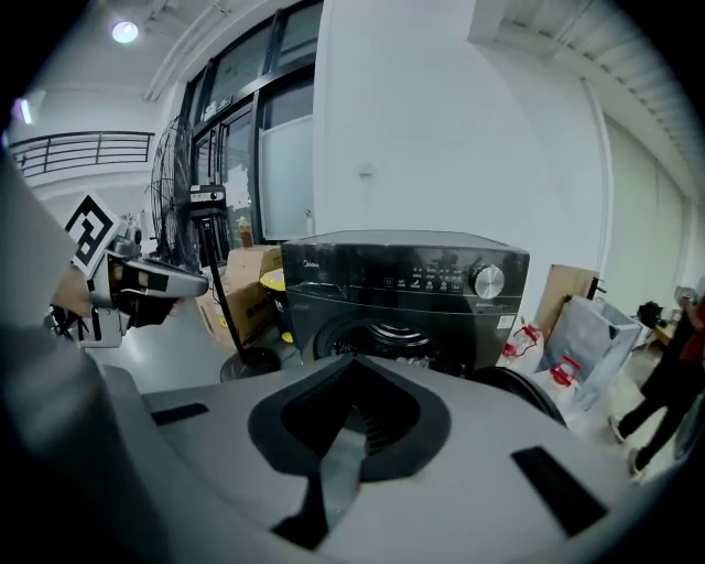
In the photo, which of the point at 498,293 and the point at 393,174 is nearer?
the point at 498,293

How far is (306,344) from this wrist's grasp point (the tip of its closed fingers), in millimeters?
454

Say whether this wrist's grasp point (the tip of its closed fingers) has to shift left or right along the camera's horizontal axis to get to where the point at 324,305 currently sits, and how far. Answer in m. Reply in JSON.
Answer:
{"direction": "left", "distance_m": 0.073}

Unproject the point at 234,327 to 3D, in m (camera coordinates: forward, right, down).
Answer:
(0.828, -0.716, 0.297)

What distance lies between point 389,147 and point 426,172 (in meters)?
0.278

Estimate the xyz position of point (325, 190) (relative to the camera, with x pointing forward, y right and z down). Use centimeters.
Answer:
(106.3, -21.2, -59.9)

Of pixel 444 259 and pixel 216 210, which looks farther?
pixel 216 210

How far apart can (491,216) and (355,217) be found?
85.9 cm

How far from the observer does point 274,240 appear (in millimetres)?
1763

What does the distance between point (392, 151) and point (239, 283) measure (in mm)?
1425

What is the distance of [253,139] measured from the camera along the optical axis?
1361mm

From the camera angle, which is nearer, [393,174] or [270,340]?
[393,174]

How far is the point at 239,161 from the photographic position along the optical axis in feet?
5.124

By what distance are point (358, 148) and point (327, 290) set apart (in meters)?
1.008

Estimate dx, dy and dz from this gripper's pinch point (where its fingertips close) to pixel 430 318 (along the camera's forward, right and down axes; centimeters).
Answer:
(22.7, 16.4, 3.6)

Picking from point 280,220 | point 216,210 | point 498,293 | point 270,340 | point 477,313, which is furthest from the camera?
point 280,220

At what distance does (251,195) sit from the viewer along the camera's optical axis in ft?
5.260

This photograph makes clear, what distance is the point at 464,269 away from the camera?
286 millimetres

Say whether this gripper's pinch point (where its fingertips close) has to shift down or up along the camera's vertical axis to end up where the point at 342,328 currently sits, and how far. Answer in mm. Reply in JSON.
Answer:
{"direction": "down", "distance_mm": 87}

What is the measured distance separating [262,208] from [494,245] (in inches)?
81.04

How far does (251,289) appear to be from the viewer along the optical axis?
1158mm

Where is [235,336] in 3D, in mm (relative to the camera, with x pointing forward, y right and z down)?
(837, -722, 355)

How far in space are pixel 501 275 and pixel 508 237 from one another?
893 mm

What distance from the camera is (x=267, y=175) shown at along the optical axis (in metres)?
1.543

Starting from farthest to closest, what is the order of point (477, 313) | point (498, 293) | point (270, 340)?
point (270, 340)
point (477, 313)
point (498, 293)

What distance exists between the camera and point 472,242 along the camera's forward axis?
337mm

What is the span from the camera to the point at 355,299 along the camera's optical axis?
373mm
